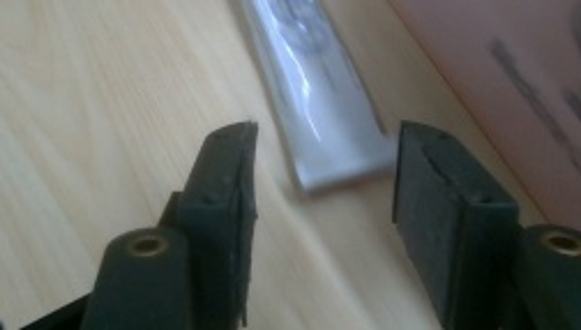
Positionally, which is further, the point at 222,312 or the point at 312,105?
the point at 312,105

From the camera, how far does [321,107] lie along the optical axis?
0.523 feet

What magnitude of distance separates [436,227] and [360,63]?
4.03 inches

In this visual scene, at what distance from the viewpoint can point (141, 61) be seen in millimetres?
162

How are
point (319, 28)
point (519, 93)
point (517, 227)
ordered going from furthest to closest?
point (319, 28) → point (519, 93) → point (517, 227)

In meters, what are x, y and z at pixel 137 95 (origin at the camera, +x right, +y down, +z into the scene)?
(-0.049, -0.022, 0.159)

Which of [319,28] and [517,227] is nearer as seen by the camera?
[517,227]

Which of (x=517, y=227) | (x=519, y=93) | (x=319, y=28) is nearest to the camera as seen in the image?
(x=517, y=227)

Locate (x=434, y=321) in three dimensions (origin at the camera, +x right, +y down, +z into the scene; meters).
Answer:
(0.043, 0.047, 0.154)

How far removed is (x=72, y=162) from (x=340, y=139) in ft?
0.271

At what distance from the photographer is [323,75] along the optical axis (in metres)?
0.162

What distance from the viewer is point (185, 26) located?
16.7cm

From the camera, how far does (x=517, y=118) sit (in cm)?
15.2

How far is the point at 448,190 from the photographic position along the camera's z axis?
7.8cm

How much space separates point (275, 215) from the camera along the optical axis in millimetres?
155

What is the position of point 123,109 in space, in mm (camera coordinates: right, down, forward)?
(-53, -18, 157)

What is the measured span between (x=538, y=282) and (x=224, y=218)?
0.139 ft

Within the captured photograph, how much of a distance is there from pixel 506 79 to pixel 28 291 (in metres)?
0.149

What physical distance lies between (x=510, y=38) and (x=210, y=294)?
4.30 inches

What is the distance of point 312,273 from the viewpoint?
15.2 centimetres

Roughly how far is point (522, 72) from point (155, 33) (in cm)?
11.5

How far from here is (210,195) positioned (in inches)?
2.99
